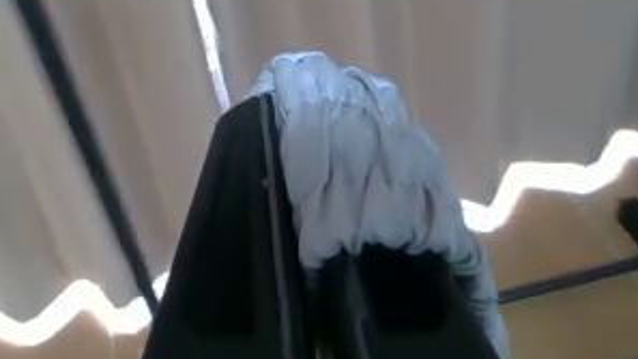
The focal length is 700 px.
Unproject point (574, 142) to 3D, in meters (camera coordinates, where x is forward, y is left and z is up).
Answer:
(1.201, -0.410, 0.061)

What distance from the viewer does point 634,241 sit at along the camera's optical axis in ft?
3.861

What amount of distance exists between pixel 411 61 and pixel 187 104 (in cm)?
32.1

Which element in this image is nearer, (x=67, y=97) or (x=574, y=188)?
(x=67, y=97)

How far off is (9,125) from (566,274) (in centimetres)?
85.2

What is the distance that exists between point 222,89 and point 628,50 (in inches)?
24.09

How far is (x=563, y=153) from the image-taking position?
121.7cm

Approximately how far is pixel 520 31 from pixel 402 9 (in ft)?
0.622

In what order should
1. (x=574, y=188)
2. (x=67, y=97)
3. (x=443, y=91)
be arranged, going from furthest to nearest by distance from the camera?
(x=574, y=188)
(x=443, y=91)
(x=67, y=97)

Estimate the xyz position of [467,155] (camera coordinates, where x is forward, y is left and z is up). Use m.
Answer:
(1.155, -0.229, 0.039)

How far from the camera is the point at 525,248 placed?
1.186 meters

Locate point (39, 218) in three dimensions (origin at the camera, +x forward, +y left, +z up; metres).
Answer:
(1.019, 0.425, -0.059)

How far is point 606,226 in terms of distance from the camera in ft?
3.949

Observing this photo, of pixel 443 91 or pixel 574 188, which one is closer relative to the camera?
pixel 443 91

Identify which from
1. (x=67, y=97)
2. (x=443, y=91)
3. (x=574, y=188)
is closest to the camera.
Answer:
(x=67, y=97)

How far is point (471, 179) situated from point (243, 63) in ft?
1.528

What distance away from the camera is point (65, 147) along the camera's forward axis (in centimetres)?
90.5

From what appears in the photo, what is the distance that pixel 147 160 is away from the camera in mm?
1002

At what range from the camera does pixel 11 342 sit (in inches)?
43.57

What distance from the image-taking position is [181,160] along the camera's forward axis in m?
1.009

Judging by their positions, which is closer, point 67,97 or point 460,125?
point 67,97

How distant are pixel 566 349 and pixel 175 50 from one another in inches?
27.41

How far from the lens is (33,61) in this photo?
0.824 metres
